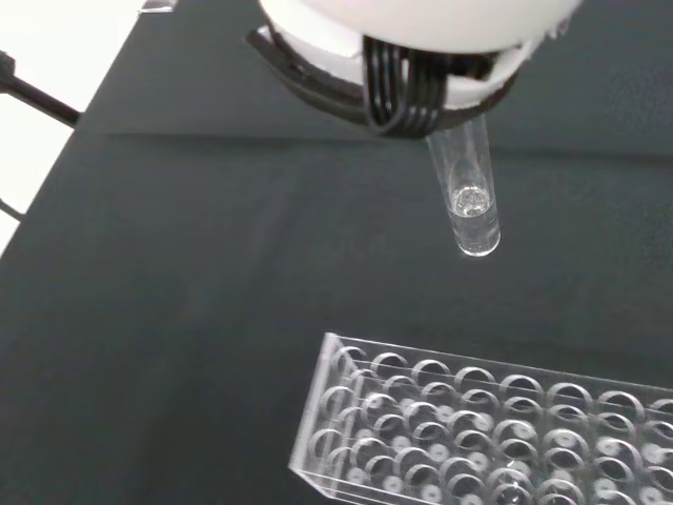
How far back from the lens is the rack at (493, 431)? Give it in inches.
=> 15.7 in
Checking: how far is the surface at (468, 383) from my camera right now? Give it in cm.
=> 38.9 cm
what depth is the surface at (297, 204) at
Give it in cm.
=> 53.5 cm
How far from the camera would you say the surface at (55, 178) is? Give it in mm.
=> 628 mm
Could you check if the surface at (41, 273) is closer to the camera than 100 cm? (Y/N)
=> Y
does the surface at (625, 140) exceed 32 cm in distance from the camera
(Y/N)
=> Y
